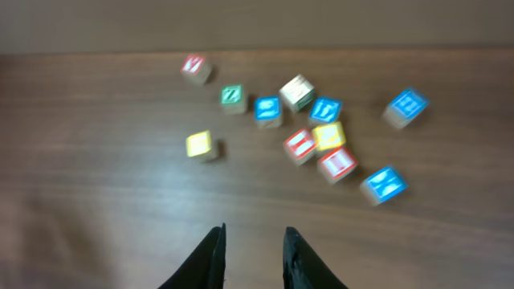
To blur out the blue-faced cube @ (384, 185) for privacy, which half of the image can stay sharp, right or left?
left
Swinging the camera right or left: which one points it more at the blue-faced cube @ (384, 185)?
right
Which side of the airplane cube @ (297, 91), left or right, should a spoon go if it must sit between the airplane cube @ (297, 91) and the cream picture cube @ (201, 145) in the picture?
left
